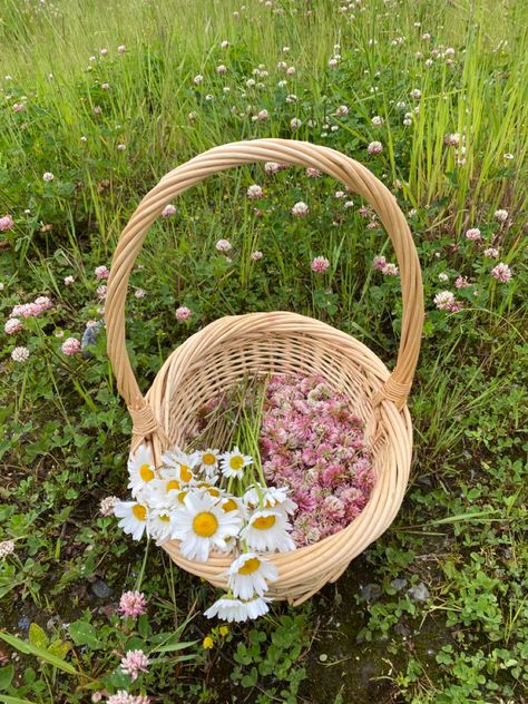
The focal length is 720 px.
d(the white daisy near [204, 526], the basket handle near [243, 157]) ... 29 cm
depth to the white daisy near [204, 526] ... 56 cm
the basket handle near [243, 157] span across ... 24 cm
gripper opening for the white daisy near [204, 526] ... 5 cm
